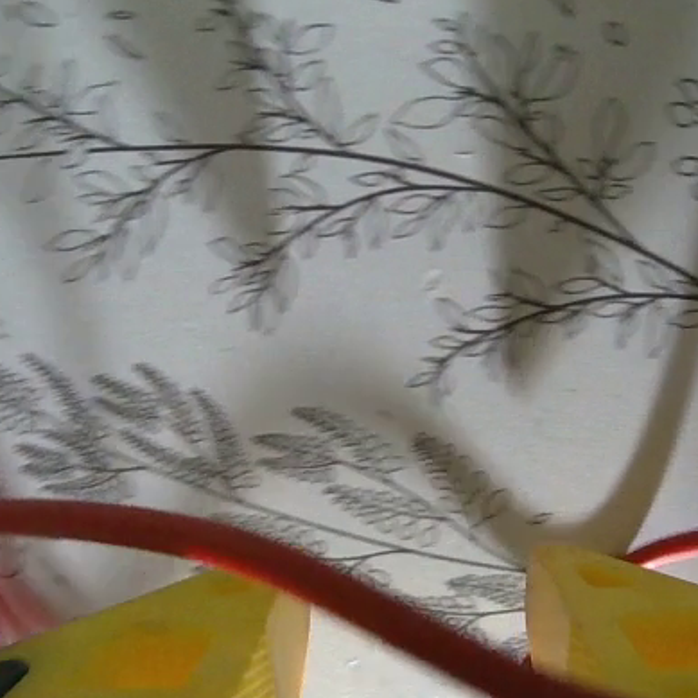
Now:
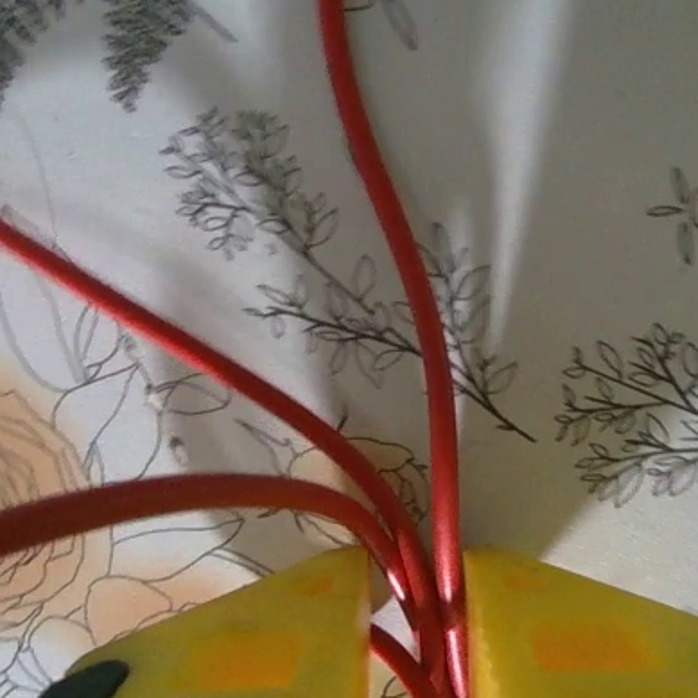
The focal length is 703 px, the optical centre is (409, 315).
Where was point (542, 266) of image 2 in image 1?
out of view
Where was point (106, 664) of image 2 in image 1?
on the gripper
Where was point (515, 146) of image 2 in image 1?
out of view
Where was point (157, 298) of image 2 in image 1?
out of view
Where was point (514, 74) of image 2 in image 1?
out of view
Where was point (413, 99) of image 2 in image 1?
out of view
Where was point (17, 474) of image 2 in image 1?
out of view
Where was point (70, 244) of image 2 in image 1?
out of view
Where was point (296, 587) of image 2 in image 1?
on the gripper
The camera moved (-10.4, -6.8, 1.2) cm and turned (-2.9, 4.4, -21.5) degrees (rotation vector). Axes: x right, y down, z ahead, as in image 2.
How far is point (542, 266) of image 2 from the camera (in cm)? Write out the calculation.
Match in image 1: out of view, so can't triangulate
Estimated depth: about 8.7 cm
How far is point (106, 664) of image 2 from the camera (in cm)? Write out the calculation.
Match in image 1: it moves with the camera, so can't triangulate
Estimated depth: about 6.3 cm
